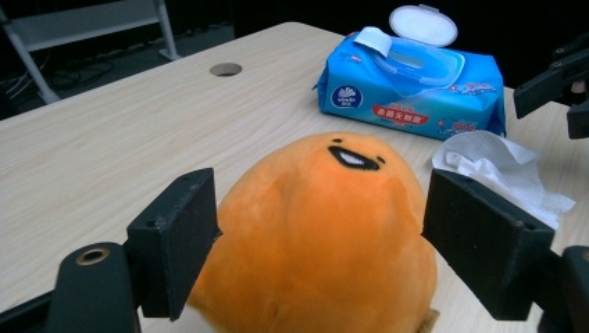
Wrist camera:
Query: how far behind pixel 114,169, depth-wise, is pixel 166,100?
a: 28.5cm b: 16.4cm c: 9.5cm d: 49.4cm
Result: c
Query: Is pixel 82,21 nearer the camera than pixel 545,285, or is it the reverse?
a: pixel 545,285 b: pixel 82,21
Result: a
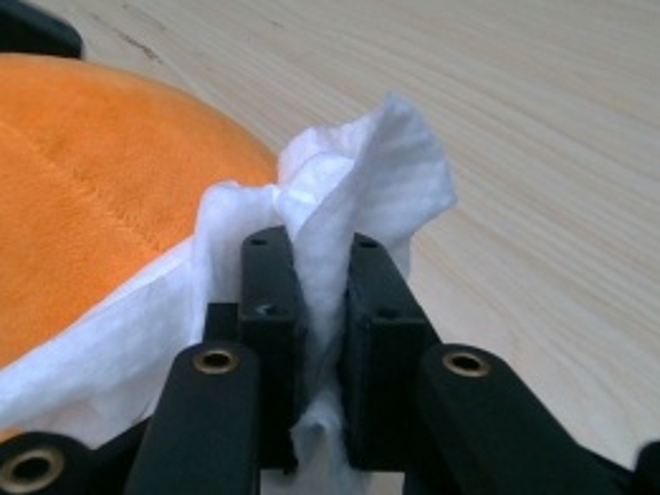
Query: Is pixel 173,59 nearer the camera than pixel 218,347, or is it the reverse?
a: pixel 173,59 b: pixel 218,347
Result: b
